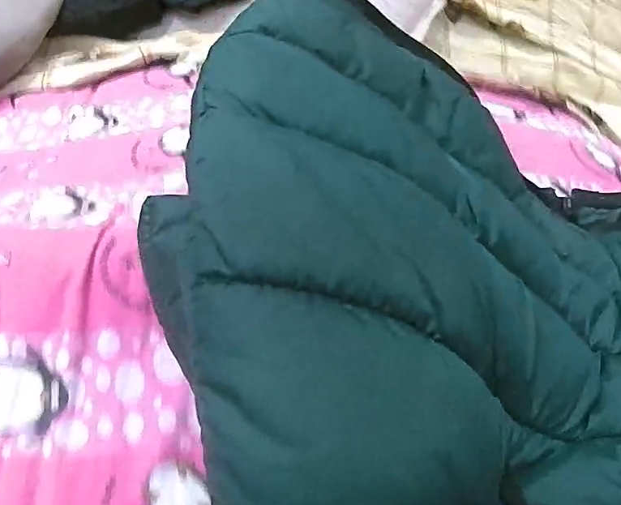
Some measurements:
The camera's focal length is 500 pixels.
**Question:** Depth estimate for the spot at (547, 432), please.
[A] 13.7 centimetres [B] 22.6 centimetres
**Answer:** [A]

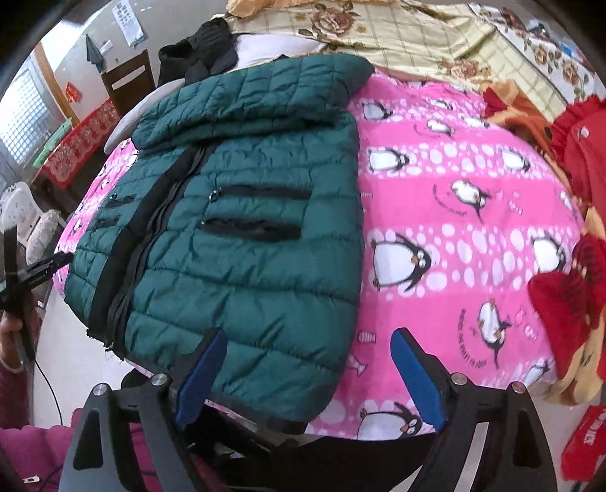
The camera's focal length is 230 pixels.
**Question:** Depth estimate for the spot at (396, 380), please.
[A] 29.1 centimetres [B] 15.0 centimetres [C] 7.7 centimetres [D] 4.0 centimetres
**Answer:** [B]

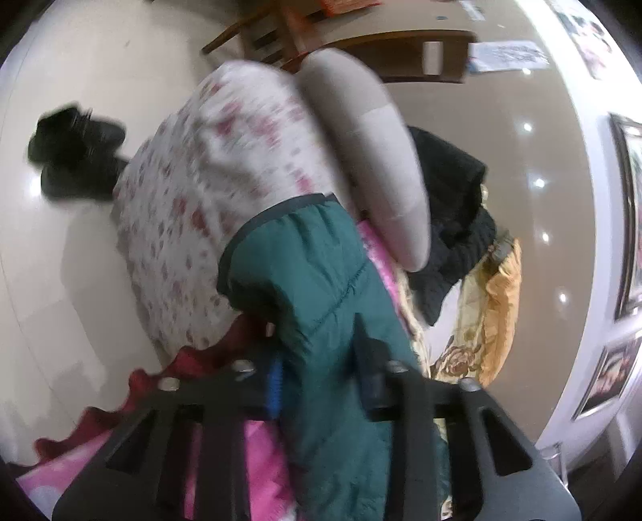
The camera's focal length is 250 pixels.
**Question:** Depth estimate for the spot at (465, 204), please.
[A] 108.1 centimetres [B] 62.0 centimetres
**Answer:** [B]

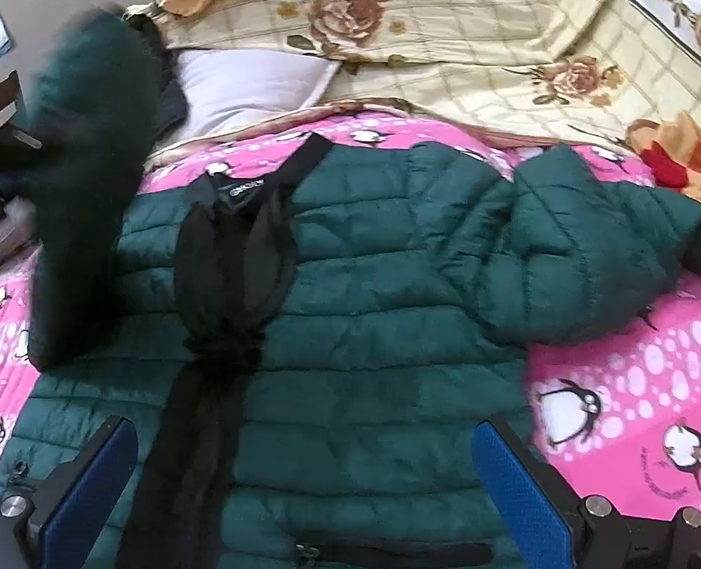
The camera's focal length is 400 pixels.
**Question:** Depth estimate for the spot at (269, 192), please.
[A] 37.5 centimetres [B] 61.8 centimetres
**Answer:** [A]

